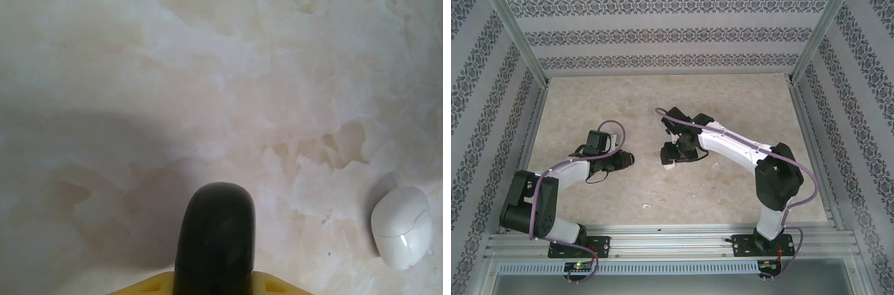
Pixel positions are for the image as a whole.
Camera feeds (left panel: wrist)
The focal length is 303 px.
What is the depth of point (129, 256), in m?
0.111
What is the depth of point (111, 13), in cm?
10.6
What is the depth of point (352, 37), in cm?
17.7
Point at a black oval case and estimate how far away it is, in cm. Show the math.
Pixel: (214, 261)
Edges: (174, 265), (251, 270)
Apparent size = sqrt((251 - 174)**2 + (270 - 265)**2) = 77 px
True size ~ 1.9 cm
Distance from the camera = focal length * true size / apparent size = 303 * 1.9 / 77 = 7.5 cm
